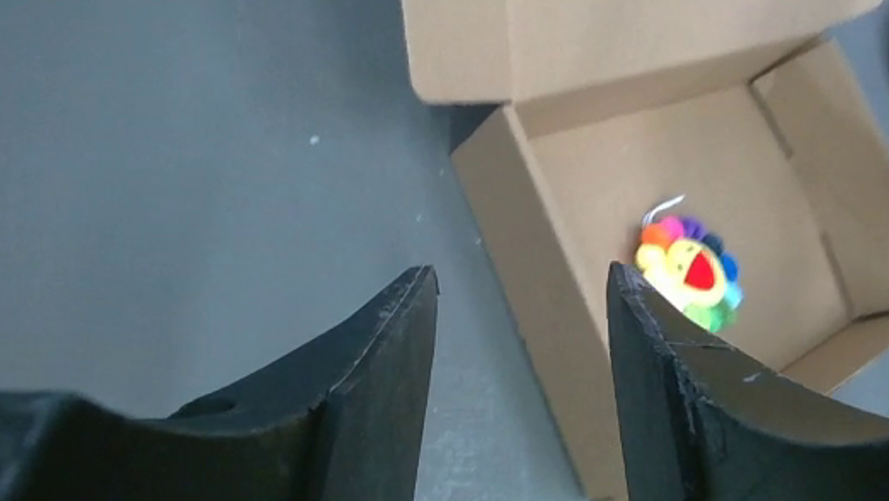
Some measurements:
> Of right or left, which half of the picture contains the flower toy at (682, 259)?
right
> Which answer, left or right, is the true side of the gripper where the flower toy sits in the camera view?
right
